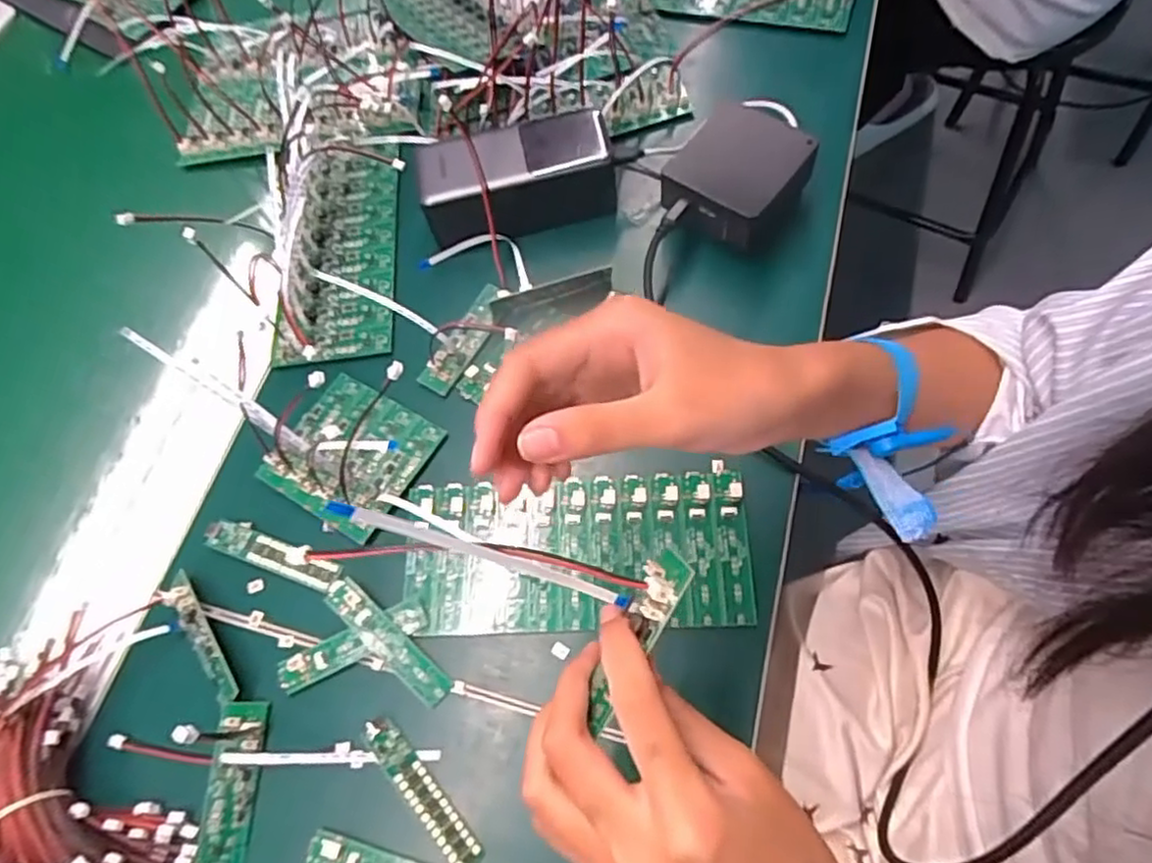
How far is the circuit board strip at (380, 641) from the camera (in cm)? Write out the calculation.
Edges: (331, 585), (444, 699)
True size: about 8.7 cm
Size in pixels = sqrt((444 - 331)^2 + (699 - 585)^2) = 161 px
Focal length: about 680 px
Distance from the camera = focal length * true size / size in pixels = 680 * 8.7 / 161 = 36.7 cm
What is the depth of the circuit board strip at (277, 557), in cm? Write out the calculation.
Edges: (208, 526), (339, 578)
True size: about 8.3 cm
Size in pixels = sqrt((339 - 208)^2 + (578 - 526)^2) = 141 px
Distance from the camera = focal length * true size / size in pixels = 680 * 8.3 / 141 = 40.0 cm
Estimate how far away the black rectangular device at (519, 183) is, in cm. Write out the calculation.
Edges: (420, 203), (611, 157)
True size: about 13.4 cm
Size in pixels = sqrt((611 - 420)^2 + (203 - 157)^2) = 196 px
Distance from the camera = focal length * true size / size in pixels = 680 * 13.4 / 196 = 46.5 cm
